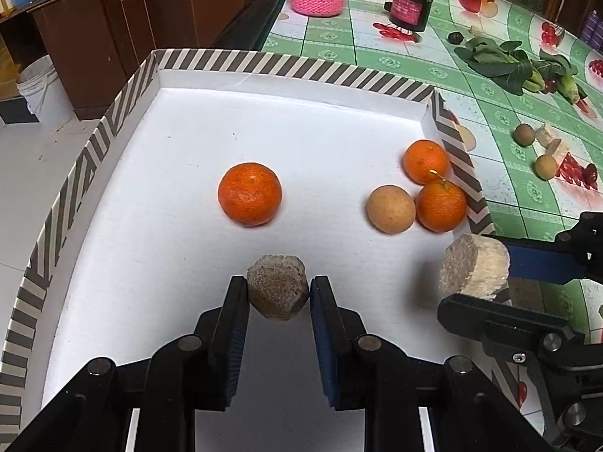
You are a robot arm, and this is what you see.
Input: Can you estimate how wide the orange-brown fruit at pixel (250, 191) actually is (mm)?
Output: 31 millimeters.
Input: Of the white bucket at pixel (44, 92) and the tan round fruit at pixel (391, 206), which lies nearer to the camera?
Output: The tan round fruit.
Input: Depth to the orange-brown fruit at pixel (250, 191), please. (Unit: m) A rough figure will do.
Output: 0.15 meters.
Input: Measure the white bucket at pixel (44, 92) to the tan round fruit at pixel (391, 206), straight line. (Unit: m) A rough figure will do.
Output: 1.75 meters.
